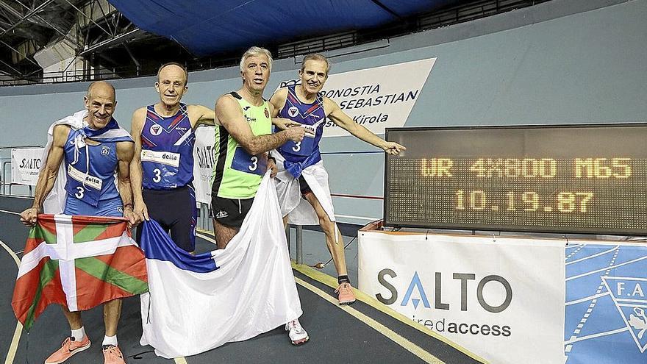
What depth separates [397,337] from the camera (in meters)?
2.23

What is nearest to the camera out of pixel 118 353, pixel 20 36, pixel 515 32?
pixel 118 353

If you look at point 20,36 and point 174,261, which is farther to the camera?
point 20,36

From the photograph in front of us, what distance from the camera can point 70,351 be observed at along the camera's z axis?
201 centimetres

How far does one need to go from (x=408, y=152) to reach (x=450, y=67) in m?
4.42

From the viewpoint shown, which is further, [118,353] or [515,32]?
[515,32]

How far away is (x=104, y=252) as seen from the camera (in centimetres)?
199

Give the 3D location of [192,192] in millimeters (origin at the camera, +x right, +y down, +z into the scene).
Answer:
(-817, 64, 2490)

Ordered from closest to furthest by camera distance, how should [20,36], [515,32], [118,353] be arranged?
[118,353] < [515,32] < [20,36]

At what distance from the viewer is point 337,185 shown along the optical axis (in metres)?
7.39

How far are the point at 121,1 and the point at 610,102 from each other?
30.8 ft

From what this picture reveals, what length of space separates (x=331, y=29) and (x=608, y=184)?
746 centimetres

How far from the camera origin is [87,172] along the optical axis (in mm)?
2074

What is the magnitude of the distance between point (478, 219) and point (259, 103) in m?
1.48

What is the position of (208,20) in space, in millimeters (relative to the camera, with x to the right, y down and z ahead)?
(-2696, -3773, 9375)

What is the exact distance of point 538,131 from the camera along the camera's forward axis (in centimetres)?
235

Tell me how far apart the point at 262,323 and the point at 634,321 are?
6.67ft

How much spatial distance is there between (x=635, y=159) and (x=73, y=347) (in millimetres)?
3122

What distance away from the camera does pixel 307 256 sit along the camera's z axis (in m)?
4.72

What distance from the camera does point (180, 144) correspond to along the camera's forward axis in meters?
2.35

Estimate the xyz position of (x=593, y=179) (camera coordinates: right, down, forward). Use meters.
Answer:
(1.52, -0.02, 2.25)

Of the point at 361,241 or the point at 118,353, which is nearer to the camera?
the point at 118,353

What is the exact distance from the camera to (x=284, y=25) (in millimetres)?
9008
